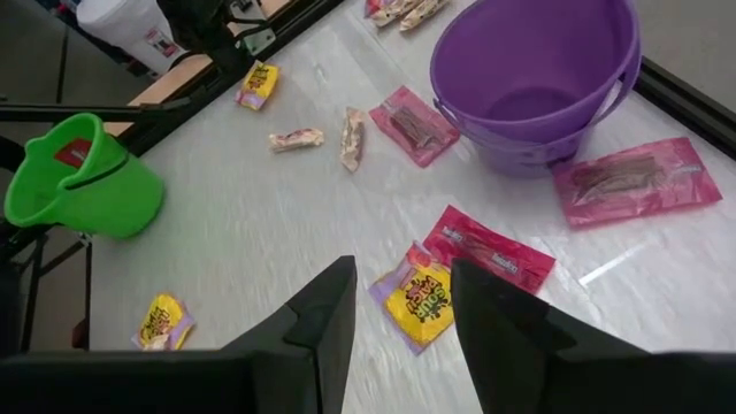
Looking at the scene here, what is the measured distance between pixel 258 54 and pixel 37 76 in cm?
400.9

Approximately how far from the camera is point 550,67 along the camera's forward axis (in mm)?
361

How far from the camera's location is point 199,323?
0.450 metres

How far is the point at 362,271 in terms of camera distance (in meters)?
0.390

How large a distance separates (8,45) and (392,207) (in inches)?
216.13

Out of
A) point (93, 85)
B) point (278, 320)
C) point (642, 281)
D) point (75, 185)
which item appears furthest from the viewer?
point (93, 85)

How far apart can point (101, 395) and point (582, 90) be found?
0.409 metres

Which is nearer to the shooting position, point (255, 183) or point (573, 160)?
point (573, 160)

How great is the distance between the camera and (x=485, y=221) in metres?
0.360

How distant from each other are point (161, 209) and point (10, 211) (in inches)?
6.68

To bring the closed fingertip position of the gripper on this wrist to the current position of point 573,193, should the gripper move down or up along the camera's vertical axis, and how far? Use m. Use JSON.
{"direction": "up", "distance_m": 0.033}

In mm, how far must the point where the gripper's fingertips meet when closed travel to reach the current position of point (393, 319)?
260

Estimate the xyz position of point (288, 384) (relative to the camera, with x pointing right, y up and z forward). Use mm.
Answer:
(-10, -21, 45)

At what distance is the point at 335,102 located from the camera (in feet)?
1.689

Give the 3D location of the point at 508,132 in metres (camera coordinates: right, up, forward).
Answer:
(0.104, 0.057, 0.278)

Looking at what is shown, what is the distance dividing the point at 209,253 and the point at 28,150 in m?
0.301

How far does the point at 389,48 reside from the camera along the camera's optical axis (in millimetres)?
515

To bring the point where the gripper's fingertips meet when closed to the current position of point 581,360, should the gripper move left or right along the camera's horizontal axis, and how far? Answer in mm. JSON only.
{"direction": "right", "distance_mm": 20}

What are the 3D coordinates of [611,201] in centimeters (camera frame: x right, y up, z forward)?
(20.9, 0.7, 32.0)

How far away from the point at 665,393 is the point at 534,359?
0.98 inches

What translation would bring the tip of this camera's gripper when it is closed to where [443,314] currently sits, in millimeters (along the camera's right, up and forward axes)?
(56, -76, 225)

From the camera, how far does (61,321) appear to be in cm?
191.2

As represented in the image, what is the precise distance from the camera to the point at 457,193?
0.384 meters

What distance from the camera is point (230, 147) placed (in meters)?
0.567

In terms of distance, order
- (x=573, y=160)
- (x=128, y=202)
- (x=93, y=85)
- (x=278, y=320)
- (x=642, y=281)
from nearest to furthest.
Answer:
(x=278, y=320), (x=642, y=281), (x=573, y=160), (x=128, y=202), (x=93, y=85)

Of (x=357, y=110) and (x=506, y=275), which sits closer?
(x=506, y=275)

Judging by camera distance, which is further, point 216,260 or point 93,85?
point 93,85
